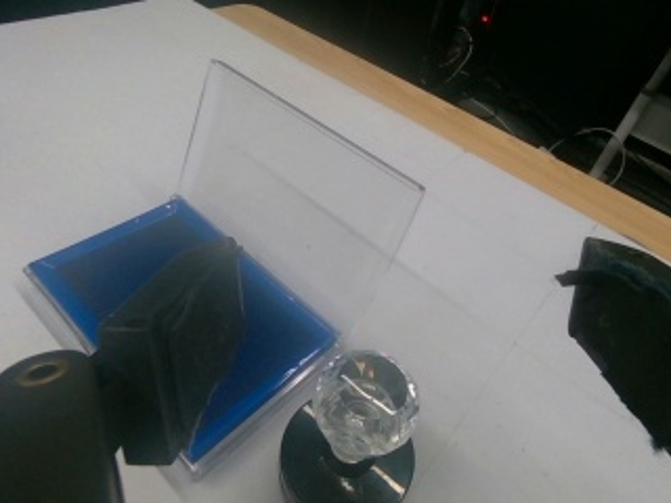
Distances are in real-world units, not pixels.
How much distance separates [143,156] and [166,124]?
0.043m

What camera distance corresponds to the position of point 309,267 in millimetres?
238

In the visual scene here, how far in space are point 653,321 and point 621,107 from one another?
1724mm

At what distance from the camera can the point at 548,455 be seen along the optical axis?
0.674ft

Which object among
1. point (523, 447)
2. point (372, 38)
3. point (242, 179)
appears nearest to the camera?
point (523, 447)

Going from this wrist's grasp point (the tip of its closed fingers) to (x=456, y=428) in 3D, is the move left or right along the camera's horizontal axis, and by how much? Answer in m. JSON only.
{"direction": "right", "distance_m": 0.039}

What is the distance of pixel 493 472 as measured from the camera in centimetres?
19.8

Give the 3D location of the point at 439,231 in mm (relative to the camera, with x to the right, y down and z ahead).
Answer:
(72, -14, 309)

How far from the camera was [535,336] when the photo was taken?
9.99 inches

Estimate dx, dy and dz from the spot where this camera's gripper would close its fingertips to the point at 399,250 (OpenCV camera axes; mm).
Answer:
(24, -7, 180)

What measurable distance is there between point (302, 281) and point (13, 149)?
22.4cm

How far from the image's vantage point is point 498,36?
1829 mm

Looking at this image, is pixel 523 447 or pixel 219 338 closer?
pixel 219 338

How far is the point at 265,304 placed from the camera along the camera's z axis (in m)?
0.231

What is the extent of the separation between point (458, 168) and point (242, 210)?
0.628 ft

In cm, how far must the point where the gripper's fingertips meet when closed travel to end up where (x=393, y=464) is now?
9.7

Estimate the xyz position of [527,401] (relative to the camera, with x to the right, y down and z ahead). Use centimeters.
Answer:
(9.8, 7.6, 22.4)

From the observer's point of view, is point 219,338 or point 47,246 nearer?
point 219,338

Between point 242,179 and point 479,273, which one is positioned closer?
point 242,179

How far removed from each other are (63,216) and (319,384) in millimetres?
212

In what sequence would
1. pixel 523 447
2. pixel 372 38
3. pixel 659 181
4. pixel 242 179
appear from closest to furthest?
pixel 523 447
pixel 242 179
pixel 372 38
pixel 659 181

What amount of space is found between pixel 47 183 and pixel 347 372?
0.819ft

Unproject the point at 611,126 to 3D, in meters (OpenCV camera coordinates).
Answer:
(0.958, -0.434, 1.507)

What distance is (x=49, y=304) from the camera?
235 mm

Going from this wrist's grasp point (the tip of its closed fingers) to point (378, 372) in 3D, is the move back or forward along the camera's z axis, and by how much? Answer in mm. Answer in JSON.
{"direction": "forward", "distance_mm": 34}

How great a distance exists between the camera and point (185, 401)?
7.3 cm

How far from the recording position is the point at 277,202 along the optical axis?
24.0 cm
